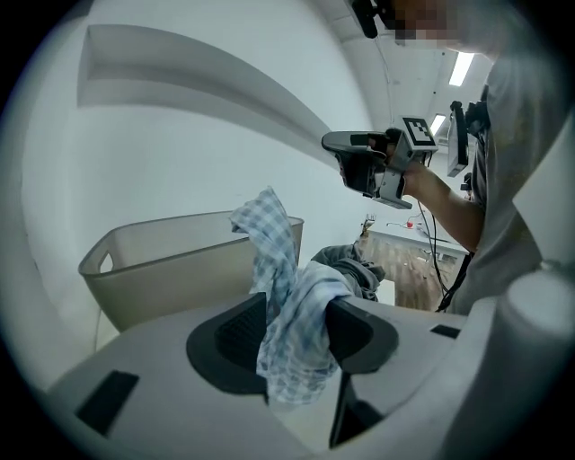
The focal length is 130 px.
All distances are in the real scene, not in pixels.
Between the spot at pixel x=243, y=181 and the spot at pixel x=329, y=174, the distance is 894 millimeters.
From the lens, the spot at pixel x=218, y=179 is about 441 millimeters away.
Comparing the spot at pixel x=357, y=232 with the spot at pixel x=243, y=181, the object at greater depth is the spot at pixel x=357, y=232.
